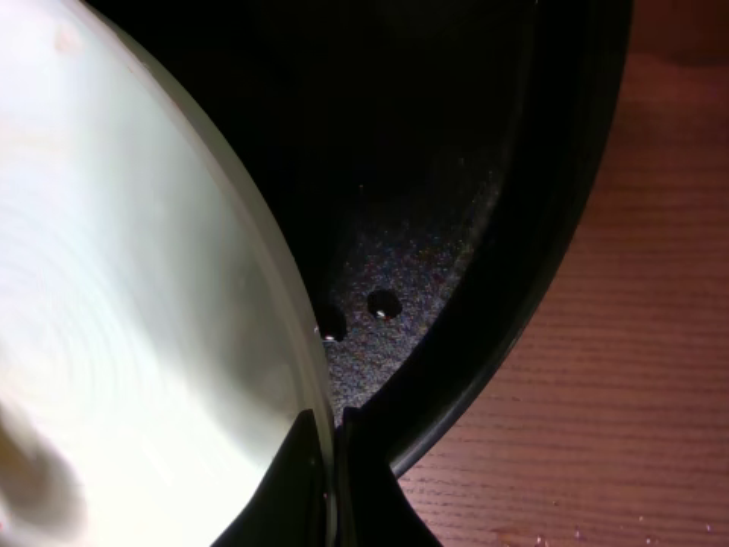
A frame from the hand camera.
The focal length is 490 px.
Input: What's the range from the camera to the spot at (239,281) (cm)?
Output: 9.8 cm
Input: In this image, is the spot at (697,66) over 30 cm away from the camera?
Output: no
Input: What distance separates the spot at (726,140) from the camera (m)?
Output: 0.149 m
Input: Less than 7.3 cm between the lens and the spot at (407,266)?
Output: no
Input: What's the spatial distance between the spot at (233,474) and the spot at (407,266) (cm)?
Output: 7.5 cm
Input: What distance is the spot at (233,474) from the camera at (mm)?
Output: 113 mm
